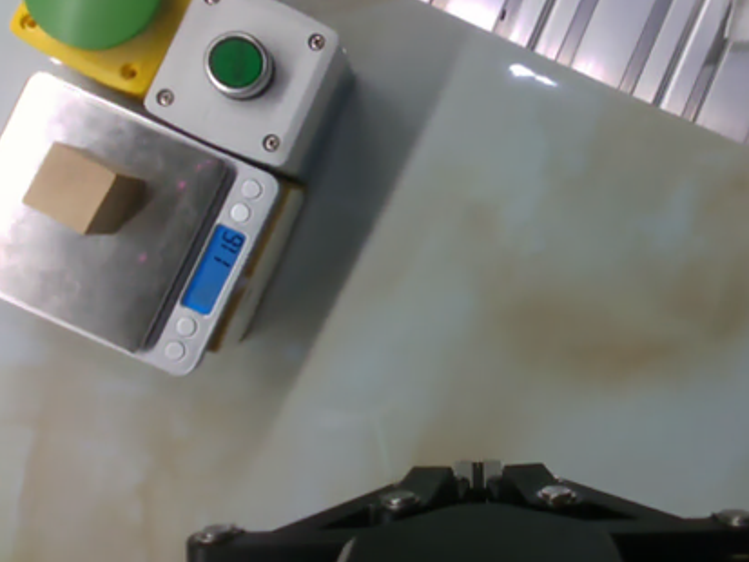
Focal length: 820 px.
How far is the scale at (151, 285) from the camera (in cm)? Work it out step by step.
Real size: about 10.0 cm
Edge pixels: (77, 331), (168, 130)
Size in pixels = sqrt((168 - 77)^2 + (331 - 130)^2) = 221 px
Distance = focal length * real size / size in pixels = 820 * 10.0 / 221 = 37.1 cm
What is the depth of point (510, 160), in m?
0.456
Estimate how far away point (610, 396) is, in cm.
45.5
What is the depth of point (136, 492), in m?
0.435
